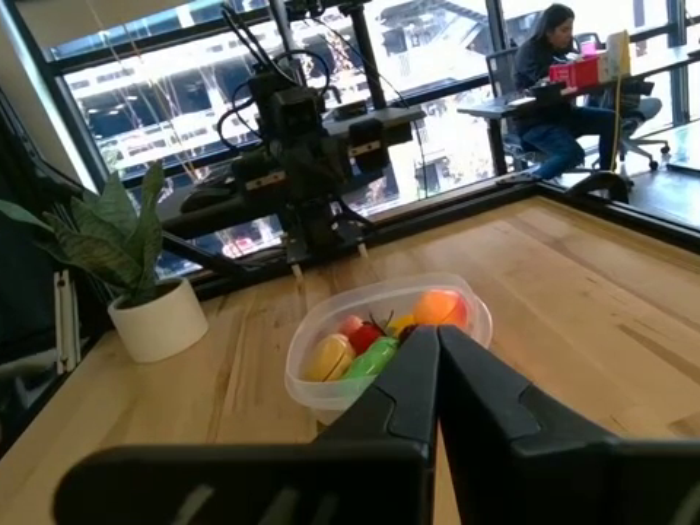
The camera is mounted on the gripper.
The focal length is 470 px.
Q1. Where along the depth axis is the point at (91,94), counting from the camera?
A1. 111.9 inches from the camera.

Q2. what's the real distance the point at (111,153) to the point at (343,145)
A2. Roughly 111.9 inches.

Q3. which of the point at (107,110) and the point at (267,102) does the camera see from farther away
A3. Farther: the point at (107,110)

